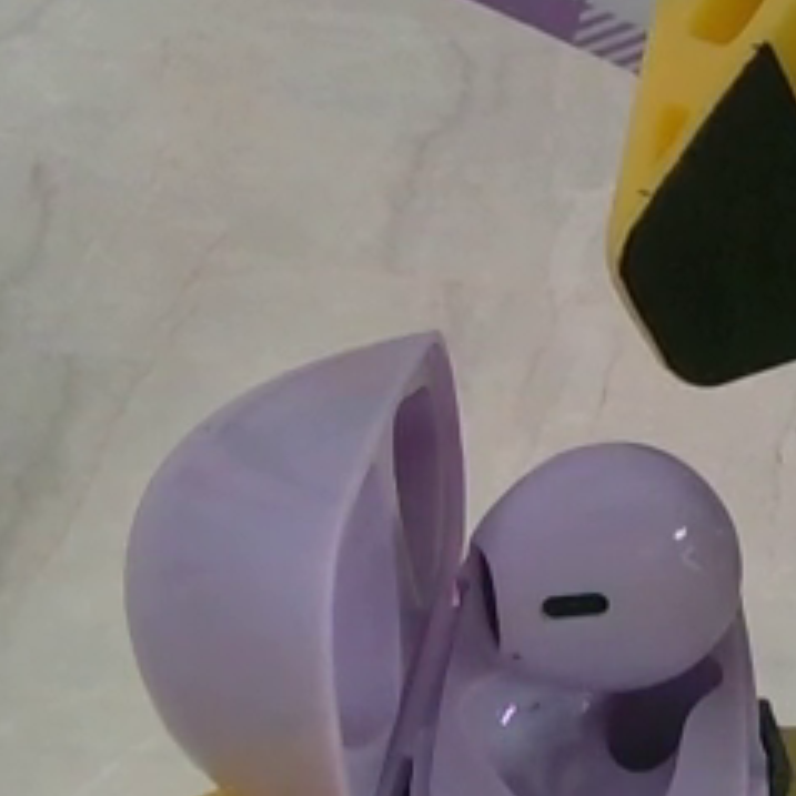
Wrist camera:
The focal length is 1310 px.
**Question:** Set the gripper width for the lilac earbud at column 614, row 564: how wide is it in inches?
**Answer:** 0.7 inches

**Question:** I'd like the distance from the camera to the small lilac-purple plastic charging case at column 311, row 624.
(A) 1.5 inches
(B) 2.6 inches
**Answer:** (B) 2.6 inches

